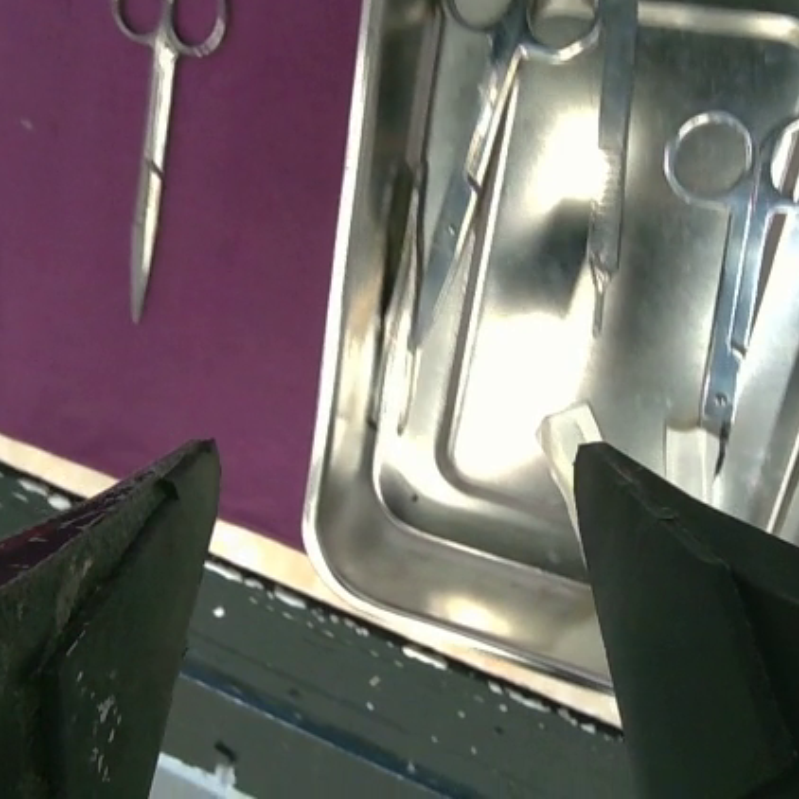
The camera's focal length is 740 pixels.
**For alignment with the scissors near (165, 46), what lateral step should the arm take?
1: right by 8.9 centimeters 2: left by 8.9 centimeters**
2

**I need the approach-axis distance from the fingertips to the scissors near (165, 46).
1: 55.7 centimeters 2: 32.0 centimeters 3: 18.4 centimeters**
3

